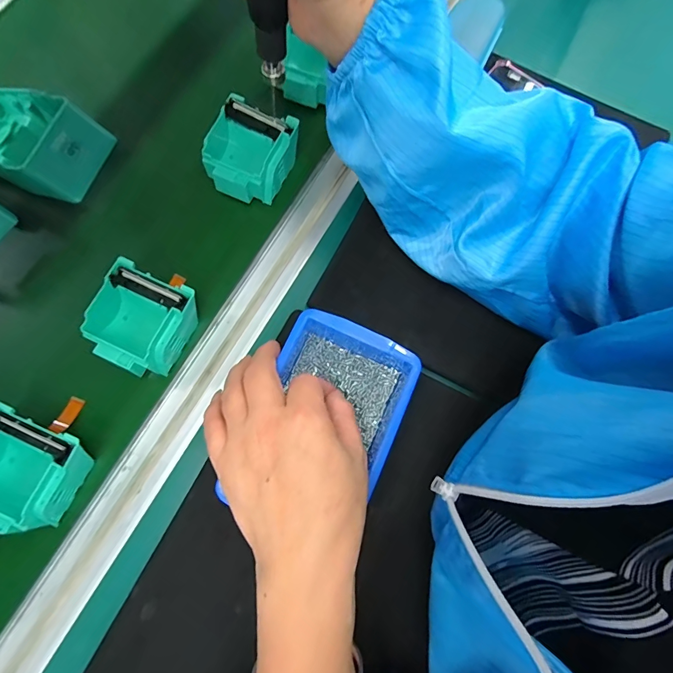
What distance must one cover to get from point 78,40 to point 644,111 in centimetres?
80.9

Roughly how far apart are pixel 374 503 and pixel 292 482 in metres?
0.13

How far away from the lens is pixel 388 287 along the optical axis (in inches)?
13.74

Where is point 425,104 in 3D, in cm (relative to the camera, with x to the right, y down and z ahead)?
(5.2, -13.6, 22.7)

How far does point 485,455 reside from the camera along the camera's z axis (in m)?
0.23

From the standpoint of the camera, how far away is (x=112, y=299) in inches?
12.96

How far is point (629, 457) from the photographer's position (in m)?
0.17

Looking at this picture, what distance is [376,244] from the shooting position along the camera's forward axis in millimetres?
344

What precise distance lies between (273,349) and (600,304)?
0.23 metres

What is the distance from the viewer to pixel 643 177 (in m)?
0.23

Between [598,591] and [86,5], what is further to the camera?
[86,5]

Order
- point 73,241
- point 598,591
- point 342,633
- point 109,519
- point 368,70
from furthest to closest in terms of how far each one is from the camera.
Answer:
point 73,241
point 109,519
point 368,70
point 342,633
point 598,591

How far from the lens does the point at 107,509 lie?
1.012 ft

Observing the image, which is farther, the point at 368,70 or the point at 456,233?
the point at 456,233

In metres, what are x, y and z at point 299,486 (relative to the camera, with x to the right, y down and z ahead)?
(-0.021, 0.084, 0.219)

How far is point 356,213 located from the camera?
1.108ft

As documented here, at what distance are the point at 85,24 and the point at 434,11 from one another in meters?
0.56

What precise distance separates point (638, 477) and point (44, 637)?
1.331ft

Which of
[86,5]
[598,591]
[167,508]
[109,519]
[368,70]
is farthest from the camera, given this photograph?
[86,5]

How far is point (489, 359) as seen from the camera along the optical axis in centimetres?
34.2

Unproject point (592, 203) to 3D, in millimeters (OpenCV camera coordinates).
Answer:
(172, -89, 261)

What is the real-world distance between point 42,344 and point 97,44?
443mm

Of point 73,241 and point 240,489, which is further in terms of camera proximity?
point 73,241
